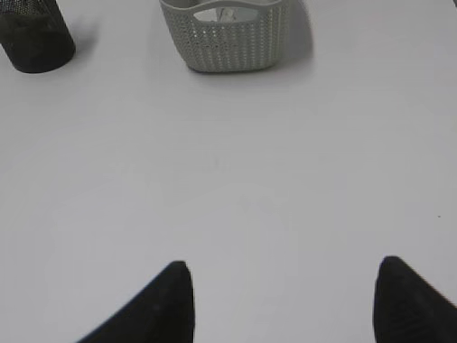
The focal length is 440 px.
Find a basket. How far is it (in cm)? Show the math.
Location: (230, 34)
Edge pixels: (171, 36), (287, 36)
Apparent size = 287 - 171 = 116 px
True size ~ 13.1 cm
Distance from the camera = focal length * true size / apparent size = 440 * 13.1 / 116 = 49.7 cm
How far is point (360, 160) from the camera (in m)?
0.444
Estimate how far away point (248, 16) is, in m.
0.480
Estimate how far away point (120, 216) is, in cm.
40.7
